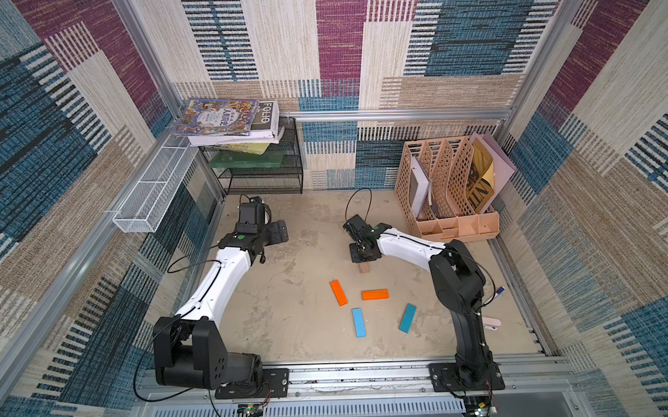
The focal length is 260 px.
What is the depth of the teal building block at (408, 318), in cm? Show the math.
Endpoints: (403, 331), (412, 304)
True span ~ 9.3 cm
Span in pixels = sqrt((412 - 403)**2 + (331 - 304)**2) = 28 px
Depth = focal length * true span / span in pixels = 260 * 9.3 / 28 = 86.4 cm
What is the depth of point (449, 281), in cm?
53.4
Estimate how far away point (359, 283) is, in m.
0.948
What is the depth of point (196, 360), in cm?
41.4
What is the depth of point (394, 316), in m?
0.870
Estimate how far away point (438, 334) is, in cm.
84.1
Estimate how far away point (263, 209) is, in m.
0.681
